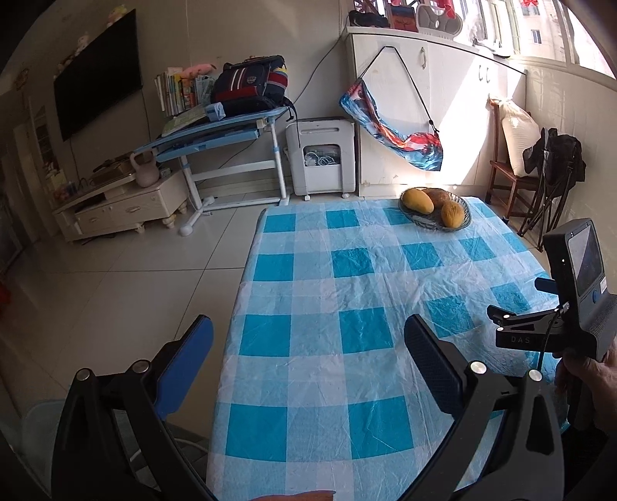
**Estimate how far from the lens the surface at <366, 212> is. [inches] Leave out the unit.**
17.0

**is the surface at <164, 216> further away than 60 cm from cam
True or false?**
true

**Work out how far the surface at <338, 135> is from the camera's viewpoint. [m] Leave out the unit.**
1.122

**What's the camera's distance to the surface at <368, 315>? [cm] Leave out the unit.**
26.1

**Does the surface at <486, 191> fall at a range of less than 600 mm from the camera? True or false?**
false

